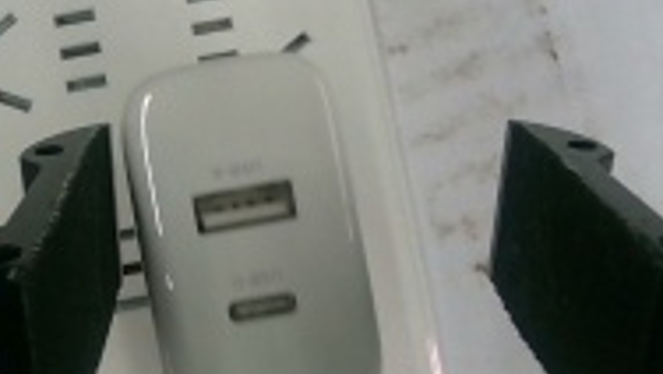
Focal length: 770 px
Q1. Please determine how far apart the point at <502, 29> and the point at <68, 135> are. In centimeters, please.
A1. 11.4 cm.

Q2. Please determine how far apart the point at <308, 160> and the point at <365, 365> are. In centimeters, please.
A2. 3.5 cm.

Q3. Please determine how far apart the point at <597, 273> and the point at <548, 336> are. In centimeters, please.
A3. 1.5 cm.

